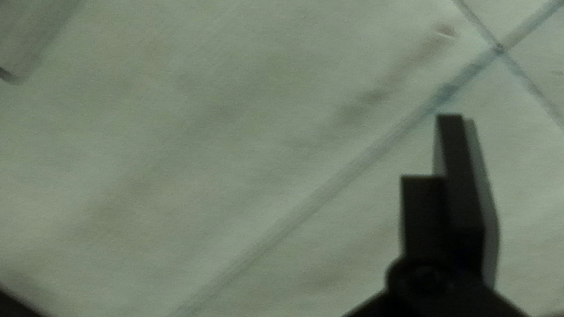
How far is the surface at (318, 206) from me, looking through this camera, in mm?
Depth: 406 millimeters.
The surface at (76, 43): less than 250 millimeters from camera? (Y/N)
N
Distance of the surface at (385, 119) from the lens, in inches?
It's about 15 inches away.
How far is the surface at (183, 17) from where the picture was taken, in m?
It's 0.35 meters away.
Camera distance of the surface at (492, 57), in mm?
Estimated at 360 millimeters.
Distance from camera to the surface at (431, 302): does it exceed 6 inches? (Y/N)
N
